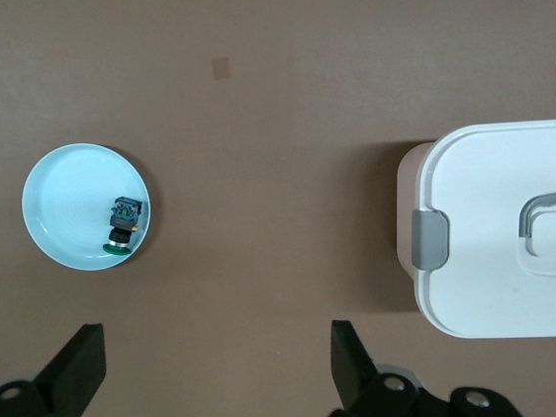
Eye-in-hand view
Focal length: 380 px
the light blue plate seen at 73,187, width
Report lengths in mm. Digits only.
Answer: 183
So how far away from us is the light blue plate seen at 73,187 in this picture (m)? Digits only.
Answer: 0.560
